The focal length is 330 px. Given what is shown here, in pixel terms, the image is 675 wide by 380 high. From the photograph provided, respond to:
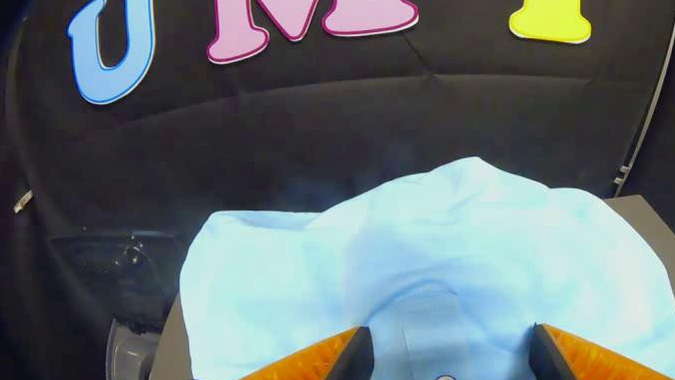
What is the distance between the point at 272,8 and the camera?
0.451 metres

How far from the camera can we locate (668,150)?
415 mm

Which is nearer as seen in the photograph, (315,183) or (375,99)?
(375,99)

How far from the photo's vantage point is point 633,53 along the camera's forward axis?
14.97 inches

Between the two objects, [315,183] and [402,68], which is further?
[315,183]

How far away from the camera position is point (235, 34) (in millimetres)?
482

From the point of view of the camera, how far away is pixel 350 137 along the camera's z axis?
58.2 cm

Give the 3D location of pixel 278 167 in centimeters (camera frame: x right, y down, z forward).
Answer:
(-11.6, -4.8, 63.4)

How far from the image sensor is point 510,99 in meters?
0.498

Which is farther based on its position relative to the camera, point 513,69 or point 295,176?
point 295,176

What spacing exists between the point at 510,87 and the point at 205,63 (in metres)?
0.543

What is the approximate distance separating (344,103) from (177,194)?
450 mm

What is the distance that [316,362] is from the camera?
118 millimetres

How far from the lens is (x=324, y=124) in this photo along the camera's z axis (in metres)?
0.572

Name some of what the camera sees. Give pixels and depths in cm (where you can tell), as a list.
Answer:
- light blue button-up shirt [447, 257]
- black cloth wall [427, 116]: 54.0 cm

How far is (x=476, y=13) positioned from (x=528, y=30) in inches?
3.80

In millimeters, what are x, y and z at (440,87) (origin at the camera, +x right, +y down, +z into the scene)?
(160, -198, 505)

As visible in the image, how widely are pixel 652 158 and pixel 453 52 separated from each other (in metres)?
0.522
